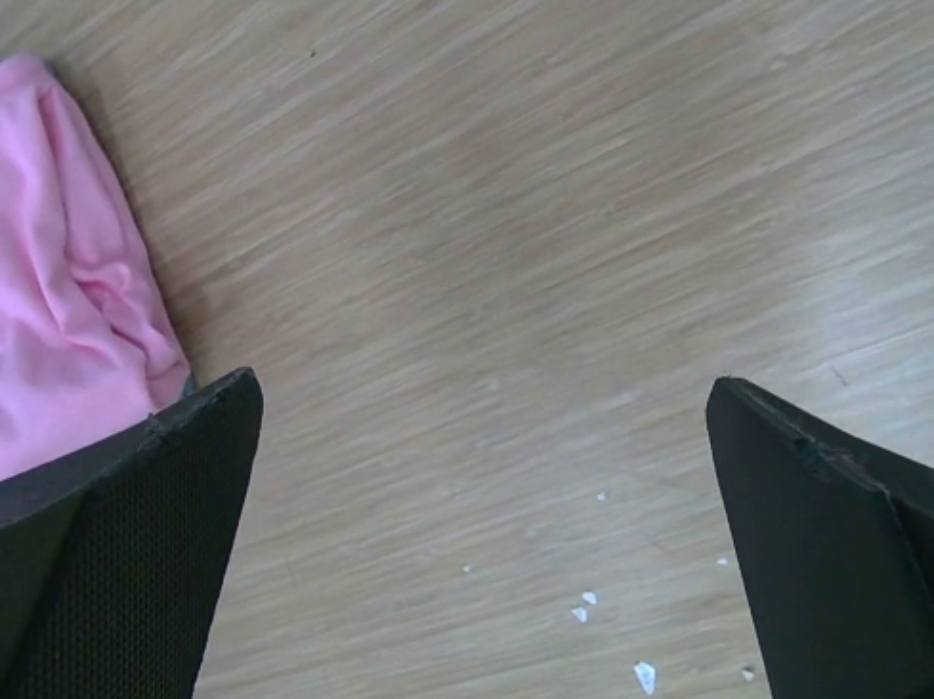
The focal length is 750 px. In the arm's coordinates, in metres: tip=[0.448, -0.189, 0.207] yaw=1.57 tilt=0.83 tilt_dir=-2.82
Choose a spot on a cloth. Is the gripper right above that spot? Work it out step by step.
Cloth: at (37, 346)
Spot straight below the gripper: (635, 297)
Gap right in the image ~ -0.264 m
Gap up in the image ~ -0.024 m
Image right, in the arm's axes = (cos(yaw), sin(yaw)) = (cos(1.57), sin(1.57)) = (0.001, 1.000)
Image up, in the arm's axes = (-sin(yaw), cos(yaw)) = (-1.000, 0.001)
Move = gap right * image right + gap up * image up = -0.264 * (0.001, 1.000) + (-0.024) * (-1.000, 0.001) = (0.024, -0.264) m
Goal = tip + move = (0.448, -0.189) + (0.024, -0.264) = (0.472, -0.453) m
Length of the move = sqrt(0.024**2 + (-0.264)**2) = 0.265 m
Lined up (within 0.02 m)? 0.265 >= 0.02, so no
